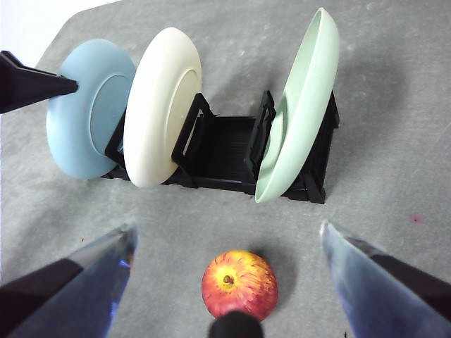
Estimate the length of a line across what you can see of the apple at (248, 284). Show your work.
Actual size ≈ 7.4 cm
Endpoints: (201, 281), (277, 287)
Size in pixels = √((277 - 201)² + (287 - 281)²) = 76 px
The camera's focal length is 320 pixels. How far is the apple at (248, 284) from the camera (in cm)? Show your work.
Distance from the camera = focal length · actual size / size in pixels = 320 · 7.4 / 76 = 31.2 cm
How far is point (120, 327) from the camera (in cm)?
39.4
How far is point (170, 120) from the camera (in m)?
0.350
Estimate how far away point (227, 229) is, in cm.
40.1
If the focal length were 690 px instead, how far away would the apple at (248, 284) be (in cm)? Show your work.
Distance from the camera = focal length · actual size / size in pixels = 690 · 7.4 / 76 = 67.2 cm
